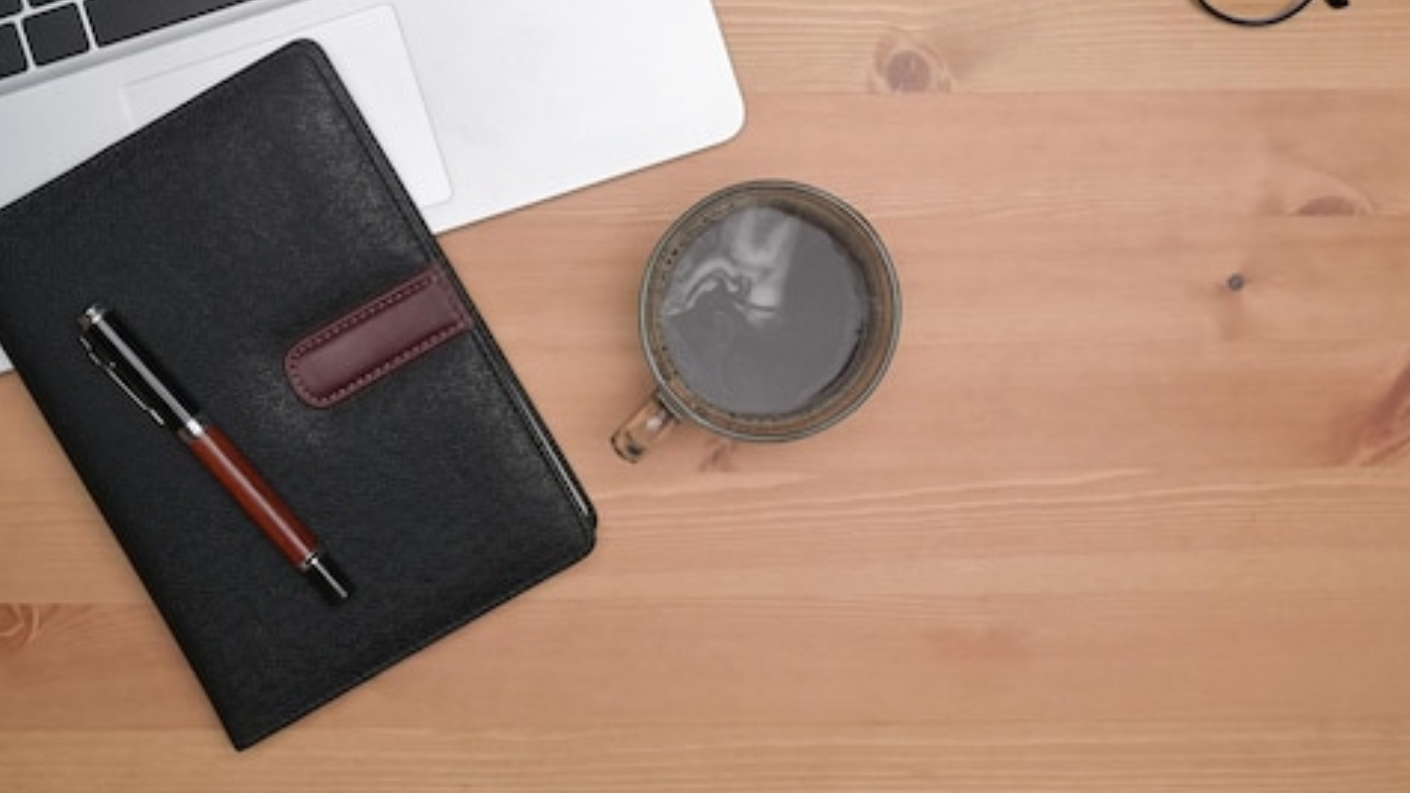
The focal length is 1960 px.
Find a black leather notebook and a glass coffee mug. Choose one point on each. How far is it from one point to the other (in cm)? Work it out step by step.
Black leather notebook: pixel (286, 381), depth ≈ 69.2 cm
Glass coffee mug: pixel (764, 316), depth ≈ 69.5 cm
Offset in the image plane ≈ 17.0 cm
Depth offset = 69.5 - 69.2 = 0.3 cm
Total distance = √(offset in the image plane² + depth offset²) = √(17.0² + 0.3²) = 17.0 cm
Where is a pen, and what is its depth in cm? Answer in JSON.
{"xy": [209, 446], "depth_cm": 68.2}
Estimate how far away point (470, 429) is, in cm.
69.5
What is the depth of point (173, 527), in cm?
69.3
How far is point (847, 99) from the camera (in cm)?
72.6
